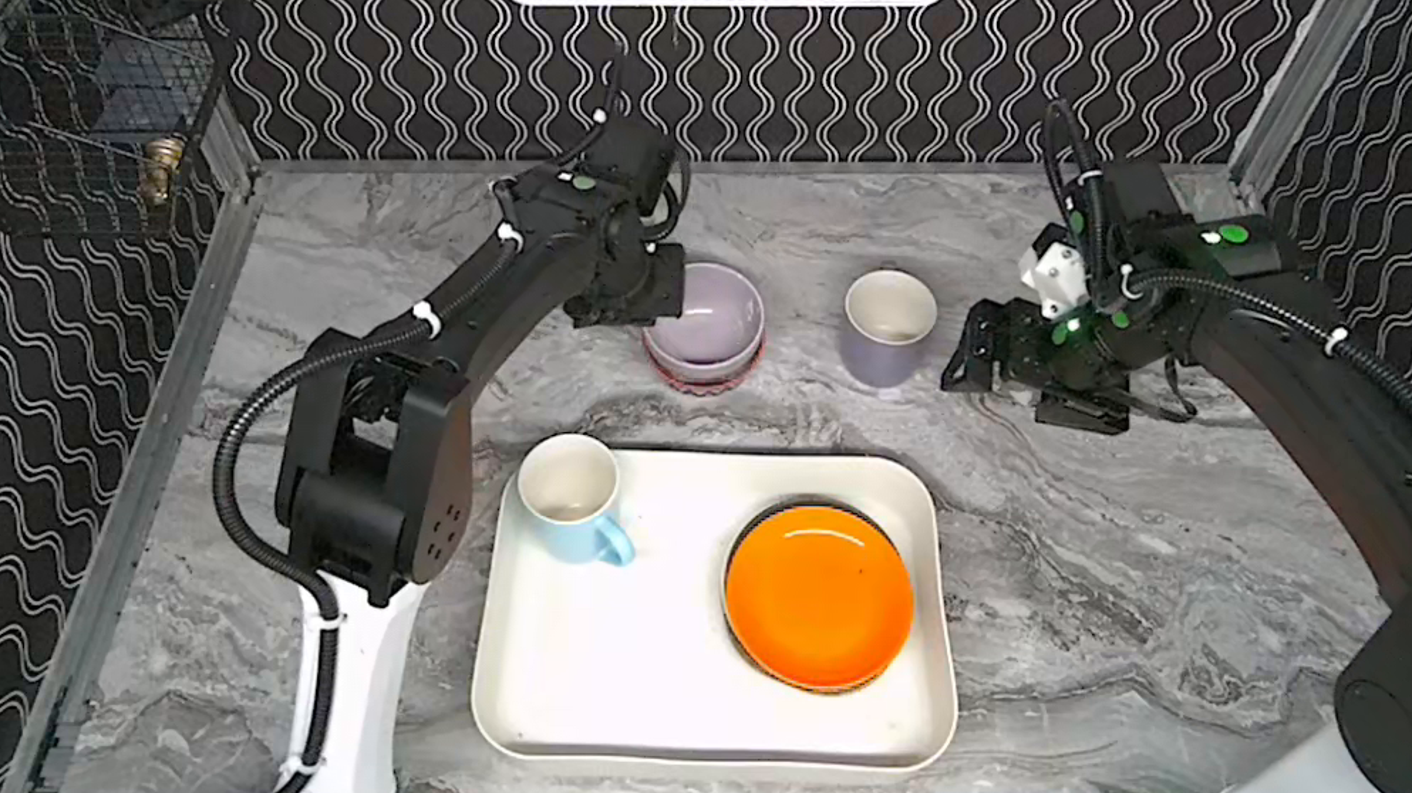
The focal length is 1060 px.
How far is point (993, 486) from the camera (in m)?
0.979
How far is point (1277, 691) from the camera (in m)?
0.860
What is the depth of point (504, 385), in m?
1.040
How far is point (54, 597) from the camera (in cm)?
92.7
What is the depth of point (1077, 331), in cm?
71.4
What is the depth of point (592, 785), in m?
0.816
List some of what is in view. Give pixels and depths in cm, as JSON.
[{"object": "black wire basket", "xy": [100, 71], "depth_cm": 92.6}]
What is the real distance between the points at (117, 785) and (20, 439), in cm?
28.4
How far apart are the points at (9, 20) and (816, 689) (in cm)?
80.0
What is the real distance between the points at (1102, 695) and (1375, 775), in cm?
38.6
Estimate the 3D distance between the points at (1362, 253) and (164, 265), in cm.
123.1
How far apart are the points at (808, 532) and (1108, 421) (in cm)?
26.4
